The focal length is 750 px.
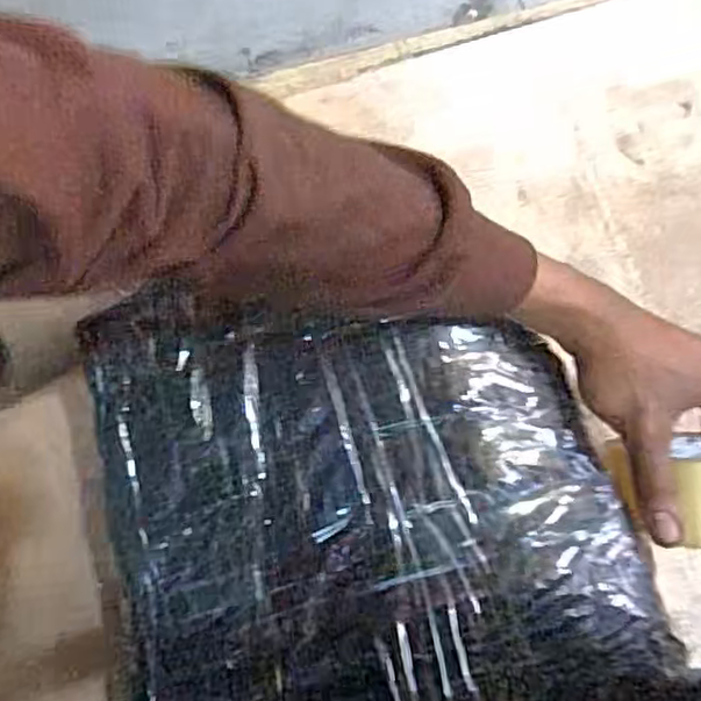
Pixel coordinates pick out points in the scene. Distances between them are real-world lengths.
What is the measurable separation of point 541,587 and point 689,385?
0.437 ft

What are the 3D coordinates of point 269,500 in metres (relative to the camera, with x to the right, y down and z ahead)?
(-0.047, 0.086, 0.442)

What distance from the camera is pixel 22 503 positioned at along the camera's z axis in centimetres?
65.4

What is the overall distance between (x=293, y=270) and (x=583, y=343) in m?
0.166

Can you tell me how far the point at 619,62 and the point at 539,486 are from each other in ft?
1.633

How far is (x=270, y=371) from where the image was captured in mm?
441

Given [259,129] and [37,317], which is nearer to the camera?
[259,129]

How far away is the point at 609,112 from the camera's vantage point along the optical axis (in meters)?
0.700

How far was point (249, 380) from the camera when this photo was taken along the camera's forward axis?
0.447 m

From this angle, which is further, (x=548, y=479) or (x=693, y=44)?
(x=693, y=44)

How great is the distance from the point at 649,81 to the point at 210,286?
22.57 inches

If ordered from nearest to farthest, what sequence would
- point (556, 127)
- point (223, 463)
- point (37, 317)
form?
point (223, 463), point (37, 317), point (556, 127)

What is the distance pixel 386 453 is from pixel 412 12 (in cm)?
54.9

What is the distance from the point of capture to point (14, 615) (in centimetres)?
62.6

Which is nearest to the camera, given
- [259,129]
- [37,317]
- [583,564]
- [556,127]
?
[259,129]

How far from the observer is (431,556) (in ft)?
1.334

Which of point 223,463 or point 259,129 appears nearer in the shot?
point 259,129

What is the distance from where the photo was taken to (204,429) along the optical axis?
1.498 ft

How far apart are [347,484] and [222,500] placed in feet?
0.257

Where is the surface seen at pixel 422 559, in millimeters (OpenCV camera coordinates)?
(39, 111, 408)

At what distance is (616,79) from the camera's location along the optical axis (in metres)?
0.706

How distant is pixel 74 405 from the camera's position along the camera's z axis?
0.659 metres

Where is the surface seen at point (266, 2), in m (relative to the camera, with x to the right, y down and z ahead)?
(-0.089, -0.372, 0.775)
